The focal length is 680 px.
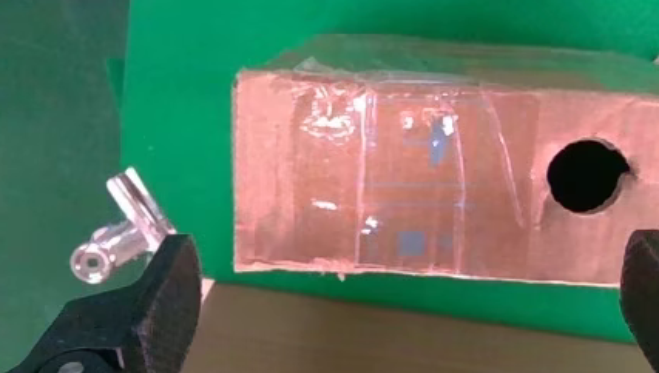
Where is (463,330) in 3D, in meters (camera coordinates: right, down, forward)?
(0.080, 0.086, 0.392)

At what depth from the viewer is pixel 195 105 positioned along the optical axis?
40.1cm

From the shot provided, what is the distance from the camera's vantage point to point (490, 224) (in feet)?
0.522

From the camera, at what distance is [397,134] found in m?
0.156

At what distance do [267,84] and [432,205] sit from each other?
48 millimetres

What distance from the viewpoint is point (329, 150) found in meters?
0.158

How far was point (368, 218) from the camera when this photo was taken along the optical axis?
0.161 m

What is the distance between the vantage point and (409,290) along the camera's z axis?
0.406 metres

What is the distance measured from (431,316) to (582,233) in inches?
10.03

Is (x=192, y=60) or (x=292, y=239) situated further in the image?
(x=192, y=60)

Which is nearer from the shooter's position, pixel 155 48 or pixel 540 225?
pixel 540 225

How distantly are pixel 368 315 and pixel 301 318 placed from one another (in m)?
0.040

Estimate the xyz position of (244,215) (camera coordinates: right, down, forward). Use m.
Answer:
(-0.020, 0.007, 0.163)

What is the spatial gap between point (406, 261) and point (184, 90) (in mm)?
268

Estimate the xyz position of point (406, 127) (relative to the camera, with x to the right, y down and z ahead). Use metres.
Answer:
(0.018, -0.014, 0.155)

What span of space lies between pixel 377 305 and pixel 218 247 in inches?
4.11

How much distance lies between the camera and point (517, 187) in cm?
15.6

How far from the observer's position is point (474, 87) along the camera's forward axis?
15.2cm

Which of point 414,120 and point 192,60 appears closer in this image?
point 414,120

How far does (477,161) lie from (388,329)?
9.79 inches

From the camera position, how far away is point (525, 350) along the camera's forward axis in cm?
37.9
